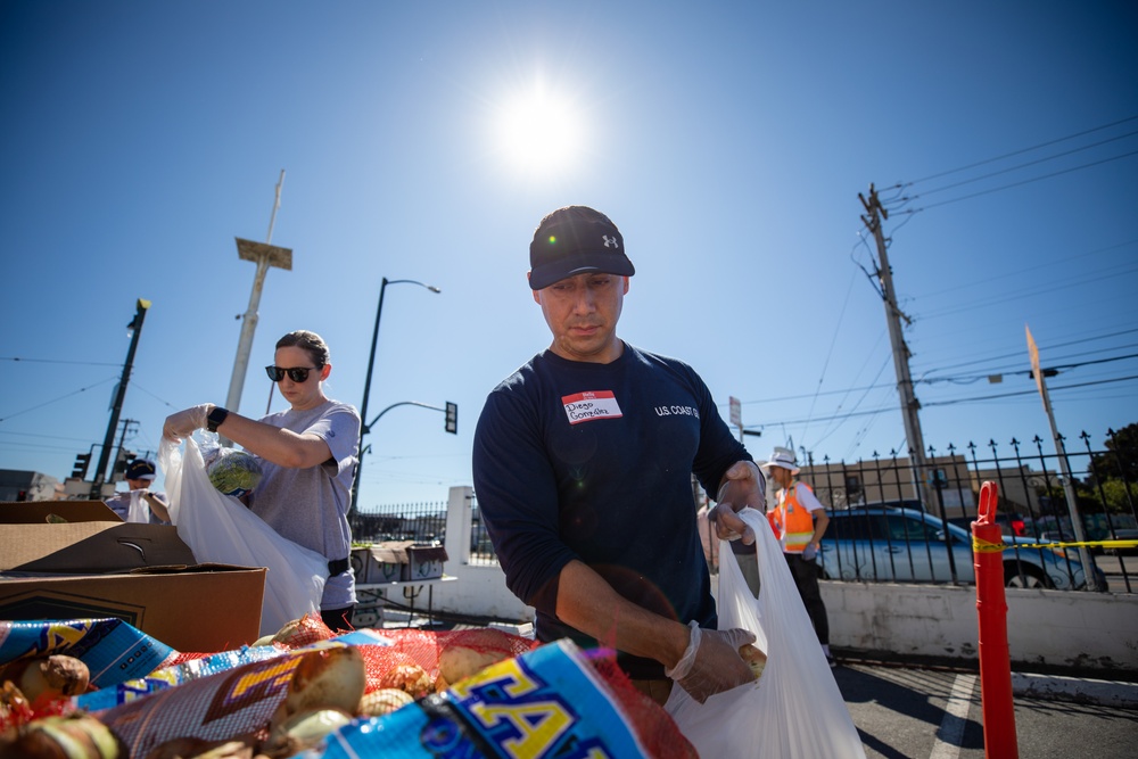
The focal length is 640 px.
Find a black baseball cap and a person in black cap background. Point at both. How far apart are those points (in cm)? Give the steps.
Black baseball cap: pixel (576, 247), depth ≈ 122.9 cm
Person in black cap background: pixel (612, 476), depth ≈ 114.0 cm
Gap in the image plane ≈ 43.2 cm
Depth gap = 122.9 - 114.0 = 8.9 cm
Distance = √(gap in the image plane² + depth gap²) = √(43.2² + 8.9²) = 44.1 cm
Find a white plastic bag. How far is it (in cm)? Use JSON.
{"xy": [240, 537], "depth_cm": 152.4}
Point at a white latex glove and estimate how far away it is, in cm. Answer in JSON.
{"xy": [712, 662], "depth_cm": 95.2}
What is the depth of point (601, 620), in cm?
96.0
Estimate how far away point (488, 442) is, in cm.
113.8
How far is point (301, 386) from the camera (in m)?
1.817
